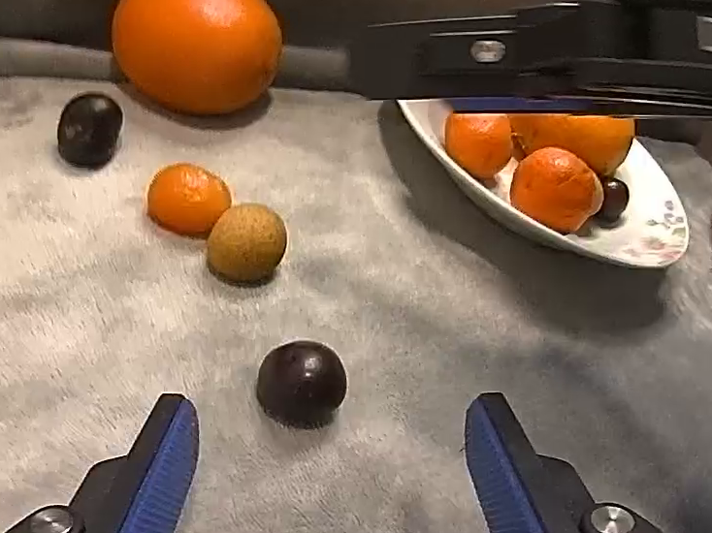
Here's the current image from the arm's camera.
<question>Teleop here, how wide is the dark round fruit located at (298,376) so I can set the jaws (millimetres)? A rough figure will do.</question>
<answer>Approximately 25 mm.</answer>
<question>Work out how far the plate located at (648,235) is from the dark round fruit located at (298,376). Report lengths in millimetres. A rough figure will do.</question>
<answer>Approximately 214 mm.</answer>
<question>The dark round fruit located at (298,376) and the plate: which is further from the camera?</question>
<answer>The plate.</answer>
